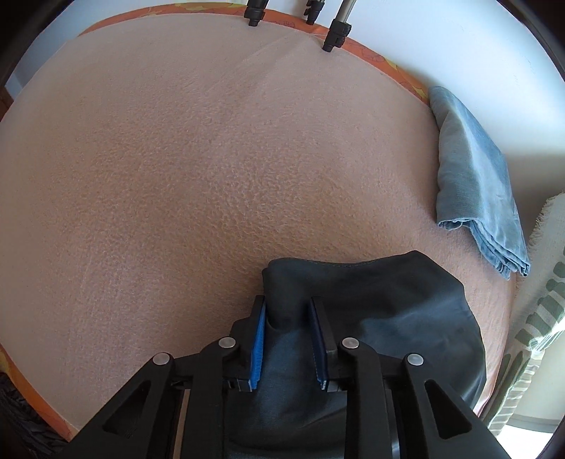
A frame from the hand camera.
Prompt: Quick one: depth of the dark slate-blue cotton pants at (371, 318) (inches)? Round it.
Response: 5 in.

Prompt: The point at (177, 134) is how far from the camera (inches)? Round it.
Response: 5 in.

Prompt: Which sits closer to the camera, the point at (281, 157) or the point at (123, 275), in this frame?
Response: The point at (123, 275).

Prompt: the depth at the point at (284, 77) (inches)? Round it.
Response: 6 in.

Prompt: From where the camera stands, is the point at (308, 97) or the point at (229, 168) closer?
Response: The point at (229, 168).

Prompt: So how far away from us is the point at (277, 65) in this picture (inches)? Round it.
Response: 6 in.

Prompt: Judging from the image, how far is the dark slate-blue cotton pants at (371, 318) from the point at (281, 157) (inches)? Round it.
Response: 5 in.

